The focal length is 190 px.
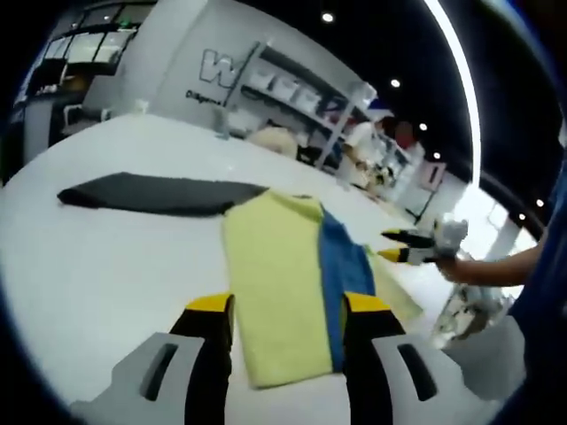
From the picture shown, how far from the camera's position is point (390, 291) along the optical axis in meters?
0.326

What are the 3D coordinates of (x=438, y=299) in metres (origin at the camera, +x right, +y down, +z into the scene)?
(0.471, 0.270, 0.400)

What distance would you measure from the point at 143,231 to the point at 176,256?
0.058 m

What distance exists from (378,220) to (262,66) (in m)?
2.592

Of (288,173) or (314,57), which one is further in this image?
(314,57)

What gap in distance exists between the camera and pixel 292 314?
190 millimetres

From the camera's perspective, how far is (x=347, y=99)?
2405 mm

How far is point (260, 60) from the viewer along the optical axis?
2002mm

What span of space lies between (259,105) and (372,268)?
2.776 metres

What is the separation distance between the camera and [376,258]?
17.67 inches

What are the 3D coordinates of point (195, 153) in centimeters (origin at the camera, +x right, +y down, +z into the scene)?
(-27.6, -17.9, 49.4)

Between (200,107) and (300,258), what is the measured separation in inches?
106.74

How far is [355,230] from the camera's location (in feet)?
1.846

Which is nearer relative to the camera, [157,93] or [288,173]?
[288,173]

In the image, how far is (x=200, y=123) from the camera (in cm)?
226.0

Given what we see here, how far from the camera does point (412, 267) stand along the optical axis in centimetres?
53.3

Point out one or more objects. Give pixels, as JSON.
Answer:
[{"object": "white tabletop", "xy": [97, 257]}]

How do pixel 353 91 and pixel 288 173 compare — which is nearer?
pixel 288 173
